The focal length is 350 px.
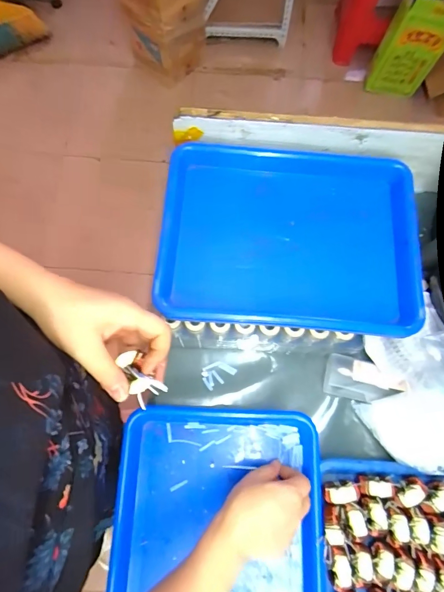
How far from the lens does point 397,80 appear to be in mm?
1345

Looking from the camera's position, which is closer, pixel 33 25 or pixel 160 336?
pixel 160 336

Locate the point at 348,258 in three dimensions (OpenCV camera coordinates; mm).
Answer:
(170, -51, 476)

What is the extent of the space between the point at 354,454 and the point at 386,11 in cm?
156.2

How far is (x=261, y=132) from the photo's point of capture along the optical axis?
0.489 meters

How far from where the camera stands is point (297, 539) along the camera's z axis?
0.441m

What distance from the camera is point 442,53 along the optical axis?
4.014ft

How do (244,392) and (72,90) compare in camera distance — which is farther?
(72,90)

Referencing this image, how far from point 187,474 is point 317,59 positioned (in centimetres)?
165.6

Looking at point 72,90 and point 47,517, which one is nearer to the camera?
point 47,517

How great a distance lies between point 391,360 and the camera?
0.477m

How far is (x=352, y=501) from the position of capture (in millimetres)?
423

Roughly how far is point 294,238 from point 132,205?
1142 millimetres

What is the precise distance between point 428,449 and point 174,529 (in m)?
0.335

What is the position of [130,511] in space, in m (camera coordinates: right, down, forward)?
(-0.113, 0.266, 0.436)

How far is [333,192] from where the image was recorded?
486mm

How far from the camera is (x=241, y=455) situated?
470 mm

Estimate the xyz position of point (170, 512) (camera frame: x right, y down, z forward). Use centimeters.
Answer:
(-6.6, 27.6, 45.0)

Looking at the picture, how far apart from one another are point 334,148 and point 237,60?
1263mm

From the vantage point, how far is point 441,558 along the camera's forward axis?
1.354ft

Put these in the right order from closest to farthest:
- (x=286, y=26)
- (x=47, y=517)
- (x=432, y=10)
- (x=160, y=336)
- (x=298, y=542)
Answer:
(x=47, y=517) < (x=160, y=336) < (x=298, y=542) < (x=432, y=10) < (x=286, y=26)

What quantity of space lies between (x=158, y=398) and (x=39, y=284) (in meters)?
0.242

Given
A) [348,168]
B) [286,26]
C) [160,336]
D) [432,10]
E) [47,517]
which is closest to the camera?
[47,517]
